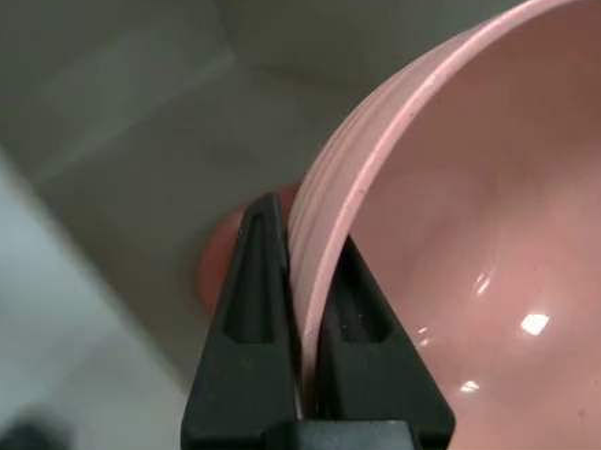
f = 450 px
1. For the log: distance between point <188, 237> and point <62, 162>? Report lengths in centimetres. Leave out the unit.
23
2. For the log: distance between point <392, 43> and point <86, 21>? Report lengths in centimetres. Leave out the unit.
34
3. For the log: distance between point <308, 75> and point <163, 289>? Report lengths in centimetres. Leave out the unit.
33
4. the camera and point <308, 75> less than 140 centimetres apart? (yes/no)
Yes
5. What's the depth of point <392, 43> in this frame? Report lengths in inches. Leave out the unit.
18
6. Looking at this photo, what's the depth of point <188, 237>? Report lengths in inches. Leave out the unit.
18
